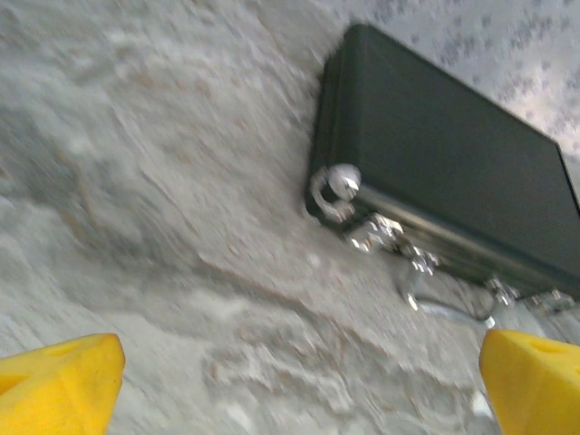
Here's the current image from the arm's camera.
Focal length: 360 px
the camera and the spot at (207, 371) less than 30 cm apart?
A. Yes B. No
A
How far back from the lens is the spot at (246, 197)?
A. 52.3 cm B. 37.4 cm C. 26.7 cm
C
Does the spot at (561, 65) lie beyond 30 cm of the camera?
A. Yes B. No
A
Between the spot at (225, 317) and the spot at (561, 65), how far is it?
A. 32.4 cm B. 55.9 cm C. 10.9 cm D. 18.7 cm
B
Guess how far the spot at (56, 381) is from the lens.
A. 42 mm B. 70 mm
B
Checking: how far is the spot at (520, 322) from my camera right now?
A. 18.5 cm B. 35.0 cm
B
